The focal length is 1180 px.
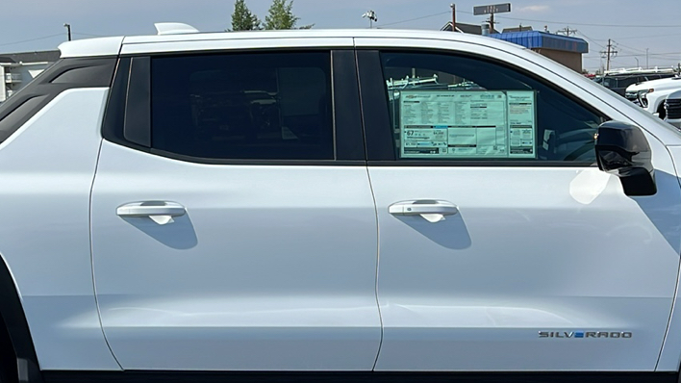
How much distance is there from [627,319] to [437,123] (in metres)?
1.03

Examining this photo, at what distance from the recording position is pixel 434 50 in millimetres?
4670

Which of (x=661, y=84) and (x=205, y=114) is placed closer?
(x=205, y=114)

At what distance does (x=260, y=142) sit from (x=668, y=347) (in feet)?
5.67

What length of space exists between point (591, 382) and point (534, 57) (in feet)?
4.22

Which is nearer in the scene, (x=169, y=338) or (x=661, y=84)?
(x=169, y=338)

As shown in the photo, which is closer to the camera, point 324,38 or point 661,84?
point 324,38

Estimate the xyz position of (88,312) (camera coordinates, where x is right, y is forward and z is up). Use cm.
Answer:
(-94, 437, -45)

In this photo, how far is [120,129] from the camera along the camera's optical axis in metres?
4.50

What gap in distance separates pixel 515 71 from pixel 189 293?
1527mm

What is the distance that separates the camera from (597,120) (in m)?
4.62

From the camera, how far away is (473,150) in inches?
181

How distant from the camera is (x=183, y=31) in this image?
477 cm

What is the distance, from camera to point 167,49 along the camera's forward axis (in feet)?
15.2

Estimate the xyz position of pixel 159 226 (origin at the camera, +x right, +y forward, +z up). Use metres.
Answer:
(-0.67, 4.35, -0.13)

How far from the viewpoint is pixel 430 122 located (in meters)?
4.60

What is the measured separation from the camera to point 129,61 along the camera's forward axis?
15.1 ft

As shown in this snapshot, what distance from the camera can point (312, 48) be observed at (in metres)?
4.65

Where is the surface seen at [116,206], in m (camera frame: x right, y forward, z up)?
(-0.83, 4.36, -0.06)

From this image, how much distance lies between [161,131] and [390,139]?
0.88m

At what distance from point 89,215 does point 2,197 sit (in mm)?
337
